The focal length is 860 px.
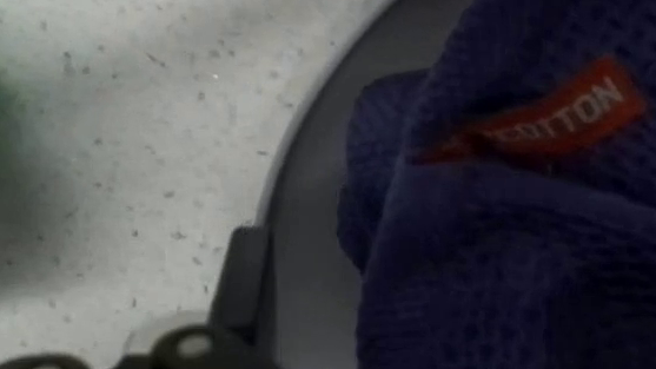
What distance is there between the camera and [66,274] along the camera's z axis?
26.5 centimetres

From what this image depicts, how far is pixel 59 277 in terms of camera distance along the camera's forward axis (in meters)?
0.266

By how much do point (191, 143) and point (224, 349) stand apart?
13.0 cm

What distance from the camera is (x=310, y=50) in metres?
0.217

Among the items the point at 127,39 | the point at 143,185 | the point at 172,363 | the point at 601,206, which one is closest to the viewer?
the point at 172,363

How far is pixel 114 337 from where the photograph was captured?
10.77 inches

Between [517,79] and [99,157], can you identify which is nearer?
[517,79]

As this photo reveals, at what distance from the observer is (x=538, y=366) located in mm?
163

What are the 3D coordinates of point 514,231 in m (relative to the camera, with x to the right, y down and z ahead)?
(0.035, 0.009, 0.163)

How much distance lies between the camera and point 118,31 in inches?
8.80

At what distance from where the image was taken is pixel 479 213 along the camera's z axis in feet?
0.537

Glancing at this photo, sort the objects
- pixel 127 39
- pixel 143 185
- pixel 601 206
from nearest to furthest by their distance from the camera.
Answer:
pixel 601 206 < pixel 127 39 < pixel 143 185

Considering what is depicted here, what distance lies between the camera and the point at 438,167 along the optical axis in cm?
16.6

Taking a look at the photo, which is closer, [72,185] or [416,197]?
[416,197]

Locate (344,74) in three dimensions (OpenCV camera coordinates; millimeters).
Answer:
(4, -26, 204)

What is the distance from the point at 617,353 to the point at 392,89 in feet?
0.239

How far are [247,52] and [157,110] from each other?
3.2 centimetres

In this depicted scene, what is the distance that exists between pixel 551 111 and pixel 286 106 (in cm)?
8.7

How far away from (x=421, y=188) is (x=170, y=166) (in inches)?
3.83

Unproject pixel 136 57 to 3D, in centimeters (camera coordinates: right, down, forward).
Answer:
(-5.0, -3.3, 22.6)

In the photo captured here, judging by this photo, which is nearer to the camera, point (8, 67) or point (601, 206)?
point (601, 206)

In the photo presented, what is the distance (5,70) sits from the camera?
234 millimetres

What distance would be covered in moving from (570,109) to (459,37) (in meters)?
0.024
